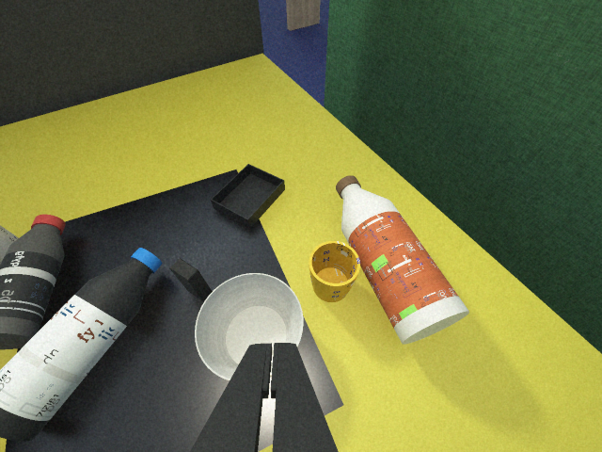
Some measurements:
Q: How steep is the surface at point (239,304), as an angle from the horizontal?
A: 59 degrees
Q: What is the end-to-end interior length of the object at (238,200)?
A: 8 cm
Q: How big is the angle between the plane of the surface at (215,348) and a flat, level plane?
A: 63 degrees
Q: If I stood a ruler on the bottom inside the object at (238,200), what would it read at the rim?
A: 2 cm
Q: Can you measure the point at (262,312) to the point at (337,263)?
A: 10 cm
